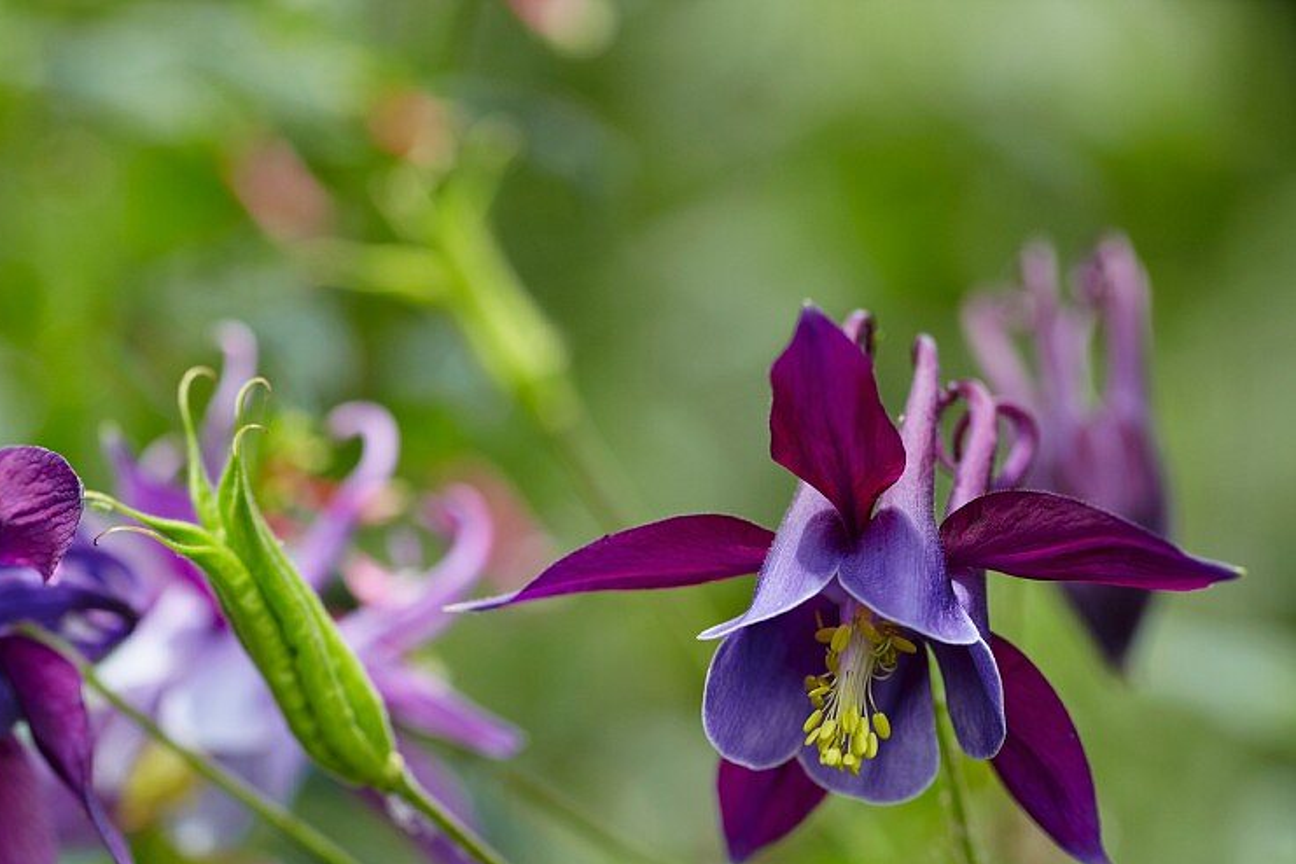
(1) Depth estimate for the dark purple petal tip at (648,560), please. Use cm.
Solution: 21.9 cm.
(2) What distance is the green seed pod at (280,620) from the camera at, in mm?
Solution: 222 mm.
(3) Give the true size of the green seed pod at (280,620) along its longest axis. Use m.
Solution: 0.030 m.
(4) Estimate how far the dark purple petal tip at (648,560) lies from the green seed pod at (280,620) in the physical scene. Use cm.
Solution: 2.6 cm.
